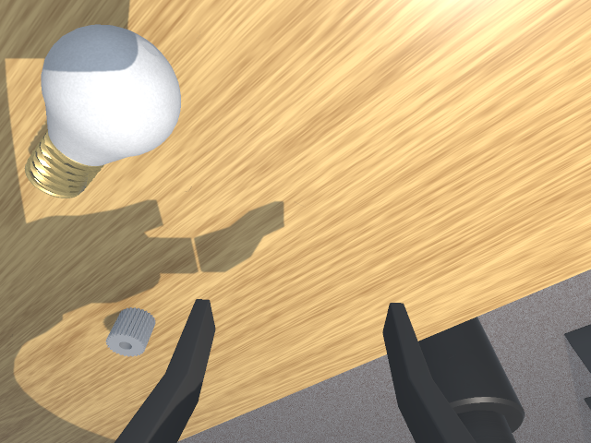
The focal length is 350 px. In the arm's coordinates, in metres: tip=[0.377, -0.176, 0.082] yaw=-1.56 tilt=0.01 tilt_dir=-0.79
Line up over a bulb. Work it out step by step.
Bulb: at (101, 106)
Spot straight below the gripper: (299, 183)
Offset right in the image ≈ -0.070 m
Offset up in the image ≈ 0.060 m
Image right, in the arm's axes = (cos(yaw), sin(yaw)) = (cos(-1.56), sin(-1.56)) = (0.011, -1.000)
Image up, in the arm's axes = (-sin(yaw), cos(yaw)) = (1.000, 0.011)
Move = offset right × image right + offset up × image up = -0.070 × (0.011, -1.000) + 0.060 × (1.000, 0.011) = (0.059, 0.071) m
New position = tip + move = (0.377, -0.176) + (0.059, 0.071) = (0.436, -0.105) m
Distance to move = √(0.059² + 0.071²) = 0.092 m
Lined up before the move (within 0.02 m)? 0.092 ≥ 0.02, so no
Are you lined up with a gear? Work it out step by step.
Gear: at (131, 332)
Spot straight below the gripper: (299, 183)
Offset right in the image ≈ -0.115 m
Offset up in the image ≈ -0.107 m
Image right, in the arm's axes = (cos(yaw), sin(yaw)) = (cos(-1.56), sin(-1.56)) = (0.011, -1.000)
Image up, in the arm's axes = (-sin(yaw), cos(yaw)) = (1.000, 0.011)
Move = offset right × image right + offset up × image up = -0.115 × (0.011, -1.000) + (-0.107) × (1.000, 0.011) = (-0.108, 0.114) m
New position = tip + move = (0.377, -0.176) + (-0.108, 0.114) = (0.269, -0.062) m
Distance to move = √((-0.108)² + 0.114²) = 0.157 m
Lined up (within 0.02 m)? 0.157 ≥ 0.02, so no
